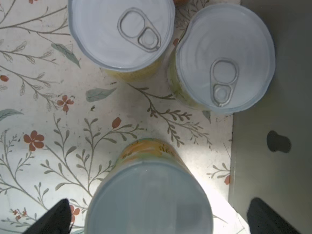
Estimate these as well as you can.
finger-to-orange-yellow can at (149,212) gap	1.2 centimetres.
